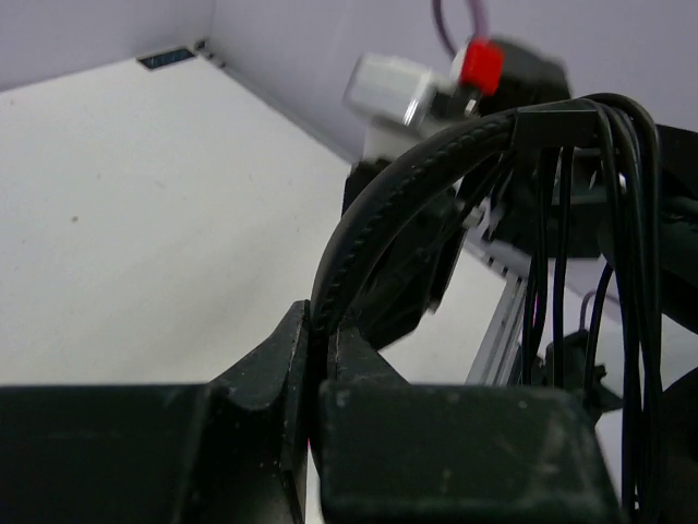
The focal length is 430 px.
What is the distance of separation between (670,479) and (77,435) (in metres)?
0.19

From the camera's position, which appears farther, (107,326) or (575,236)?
(107,326)

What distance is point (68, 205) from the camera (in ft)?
1.59

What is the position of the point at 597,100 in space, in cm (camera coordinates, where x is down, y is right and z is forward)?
(-4.5, 7.1, 11.7)

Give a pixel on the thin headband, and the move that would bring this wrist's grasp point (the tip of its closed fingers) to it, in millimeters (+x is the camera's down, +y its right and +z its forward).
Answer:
(405, 183), offset (-38, 22, -41)

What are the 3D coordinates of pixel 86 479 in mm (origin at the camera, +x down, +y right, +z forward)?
(15, -18, 30)

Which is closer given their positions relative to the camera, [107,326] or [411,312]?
[411,312]

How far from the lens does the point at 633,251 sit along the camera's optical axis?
0.373 feet

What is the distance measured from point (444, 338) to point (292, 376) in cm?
52.3

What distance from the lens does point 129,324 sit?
43.3 centimetres

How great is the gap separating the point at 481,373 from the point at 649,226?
0.49 m

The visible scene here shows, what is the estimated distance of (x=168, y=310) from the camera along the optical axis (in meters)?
0.46

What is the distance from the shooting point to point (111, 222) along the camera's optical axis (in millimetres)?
494

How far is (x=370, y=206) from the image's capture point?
110 mm

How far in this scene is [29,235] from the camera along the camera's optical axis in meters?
0.45

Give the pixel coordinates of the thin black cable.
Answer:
[627,229]

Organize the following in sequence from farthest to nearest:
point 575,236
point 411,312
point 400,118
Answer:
point 575,236, point 411,312, point 400,118

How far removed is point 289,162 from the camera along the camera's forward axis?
0.67m

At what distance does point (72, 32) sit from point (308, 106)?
36.9 centimetres
